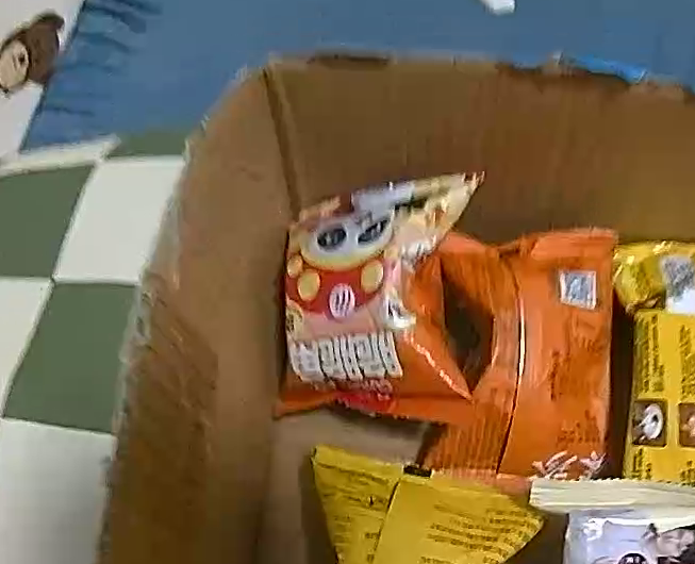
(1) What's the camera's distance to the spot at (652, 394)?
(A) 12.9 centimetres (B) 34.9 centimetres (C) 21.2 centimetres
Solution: (C)
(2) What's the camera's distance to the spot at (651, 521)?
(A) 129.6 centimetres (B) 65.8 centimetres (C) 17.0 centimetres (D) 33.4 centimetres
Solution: (C)
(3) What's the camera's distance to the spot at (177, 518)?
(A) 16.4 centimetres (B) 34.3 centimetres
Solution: (A)
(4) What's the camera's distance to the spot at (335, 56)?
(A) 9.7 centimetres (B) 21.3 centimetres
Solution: (B)
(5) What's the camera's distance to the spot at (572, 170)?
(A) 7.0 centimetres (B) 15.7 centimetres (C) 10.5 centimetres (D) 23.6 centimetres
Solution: (D)
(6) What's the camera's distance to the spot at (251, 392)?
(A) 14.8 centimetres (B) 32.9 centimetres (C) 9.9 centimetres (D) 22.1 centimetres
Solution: (D)
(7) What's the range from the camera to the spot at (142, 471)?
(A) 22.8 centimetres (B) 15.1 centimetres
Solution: (B)
